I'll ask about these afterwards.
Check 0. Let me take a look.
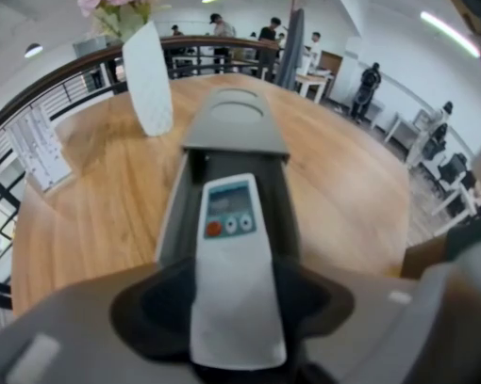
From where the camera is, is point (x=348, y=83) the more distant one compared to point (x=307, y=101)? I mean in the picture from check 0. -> Yes.
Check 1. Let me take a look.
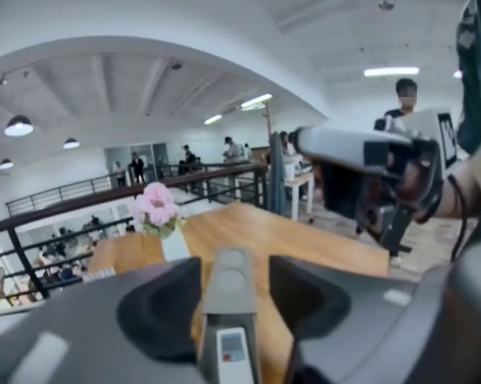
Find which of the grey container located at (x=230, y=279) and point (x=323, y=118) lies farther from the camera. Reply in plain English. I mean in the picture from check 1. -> Point (x=323, y=118) is farther.
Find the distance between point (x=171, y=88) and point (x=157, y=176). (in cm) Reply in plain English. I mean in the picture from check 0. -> 49.5cm
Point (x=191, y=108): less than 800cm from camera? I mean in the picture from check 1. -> Yes.
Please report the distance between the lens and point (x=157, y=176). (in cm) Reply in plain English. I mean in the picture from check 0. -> Around 19.7cm.
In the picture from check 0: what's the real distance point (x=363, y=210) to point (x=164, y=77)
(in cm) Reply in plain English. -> Around 41.8cm.
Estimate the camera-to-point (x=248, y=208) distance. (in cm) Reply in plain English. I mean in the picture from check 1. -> 101.8cm, roughly.
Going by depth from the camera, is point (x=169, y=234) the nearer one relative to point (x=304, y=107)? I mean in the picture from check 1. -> Yes.
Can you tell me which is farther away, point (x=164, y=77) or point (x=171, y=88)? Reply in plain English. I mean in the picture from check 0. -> Point (x=171, y=88).
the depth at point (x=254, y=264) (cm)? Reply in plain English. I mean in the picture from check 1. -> Depth: 50.1cm.
